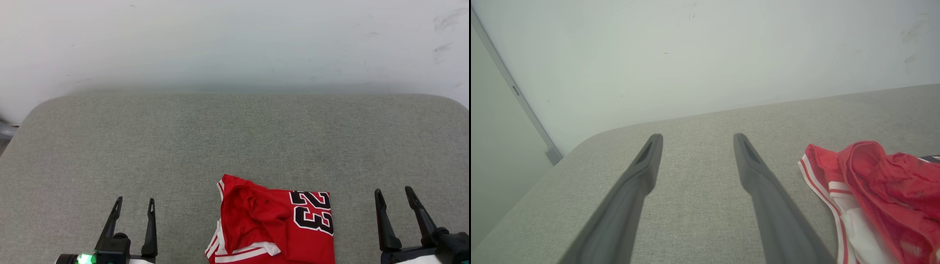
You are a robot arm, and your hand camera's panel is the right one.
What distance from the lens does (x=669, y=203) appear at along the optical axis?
24.8 cm

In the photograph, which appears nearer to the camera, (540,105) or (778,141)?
(778,141)

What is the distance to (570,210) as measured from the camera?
26.7 cm

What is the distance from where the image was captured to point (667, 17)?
1.821 feet

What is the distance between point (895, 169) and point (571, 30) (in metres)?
0.833

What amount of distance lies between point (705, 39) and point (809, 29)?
0.335m

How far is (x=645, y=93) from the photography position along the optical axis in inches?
26.60

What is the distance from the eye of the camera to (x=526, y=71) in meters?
0.638

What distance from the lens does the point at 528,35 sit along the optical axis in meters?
0.576

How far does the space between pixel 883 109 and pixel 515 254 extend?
0.678m

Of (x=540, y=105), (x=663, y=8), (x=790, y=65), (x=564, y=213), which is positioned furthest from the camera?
(x=540, y=105)

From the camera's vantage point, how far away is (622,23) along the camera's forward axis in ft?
1.851

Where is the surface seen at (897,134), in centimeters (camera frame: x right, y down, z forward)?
(31.8, 1.5, 28.1)

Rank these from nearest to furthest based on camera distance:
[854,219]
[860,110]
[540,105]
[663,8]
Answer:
[854,219], [860,110], [663,8], [540,105]

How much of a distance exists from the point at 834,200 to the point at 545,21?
0.876 m

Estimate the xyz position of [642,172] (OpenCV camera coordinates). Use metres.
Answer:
(-0.028, 0.020, 0.078)

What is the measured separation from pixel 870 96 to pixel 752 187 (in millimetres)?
532

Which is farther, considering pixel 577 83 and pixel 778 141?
pixel 577 83

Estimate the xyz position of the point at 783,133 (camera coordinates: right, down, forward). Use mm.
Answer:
(146, 15, 338)

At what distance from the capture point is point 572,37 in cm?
58.3

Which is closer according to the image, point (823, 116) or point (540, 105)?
point (823, 116)

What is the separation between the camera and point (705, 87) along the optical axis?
0.661 meters

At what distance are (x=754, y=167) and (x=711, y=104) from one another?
0.618 metres
